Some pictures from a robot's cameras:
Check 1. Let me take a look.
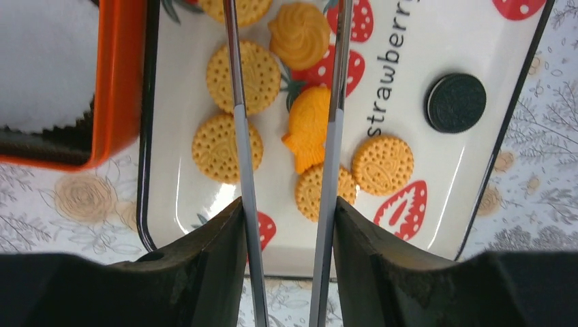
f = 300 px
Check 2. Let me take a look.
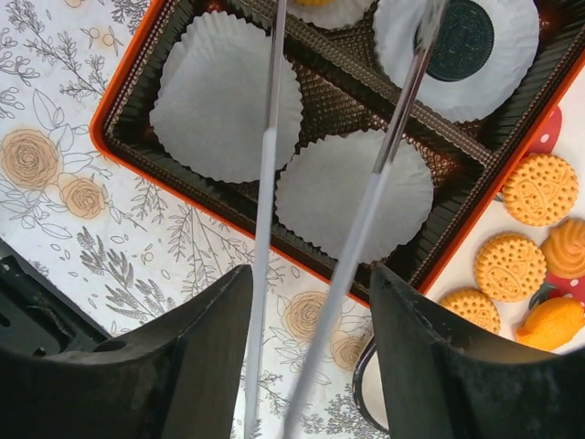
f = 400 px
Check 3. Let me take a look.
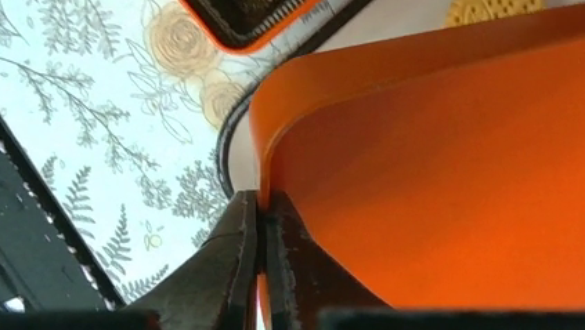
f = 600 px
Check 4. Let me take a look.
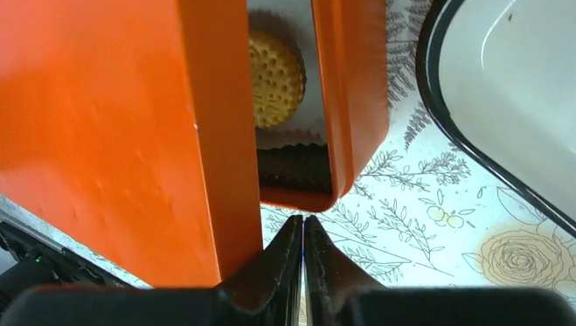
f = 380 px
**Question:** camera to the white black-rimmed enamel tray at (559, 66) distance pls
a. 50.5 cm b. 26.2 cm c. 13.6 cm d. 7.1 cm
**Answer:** c.

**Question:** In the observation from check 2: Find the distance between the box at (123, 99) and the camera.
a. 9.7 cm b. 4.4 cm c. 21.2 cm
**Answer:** c.

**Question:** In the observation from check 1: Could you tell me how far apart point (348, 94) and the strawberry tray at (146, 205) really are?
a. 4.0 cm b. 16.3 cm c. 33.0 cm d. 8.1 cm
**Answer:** b.

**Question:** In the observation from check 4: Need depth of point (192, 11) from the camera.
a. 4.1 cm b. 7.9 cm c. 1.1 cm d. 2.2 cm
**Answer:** b.

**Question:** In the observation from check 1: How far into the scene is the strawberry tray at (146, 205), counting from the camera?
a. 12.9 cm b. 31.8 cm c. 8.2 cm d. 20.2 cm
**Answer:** d.

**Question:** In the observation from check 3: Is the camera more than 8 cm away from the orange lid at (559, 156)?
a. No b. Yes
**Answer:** b.

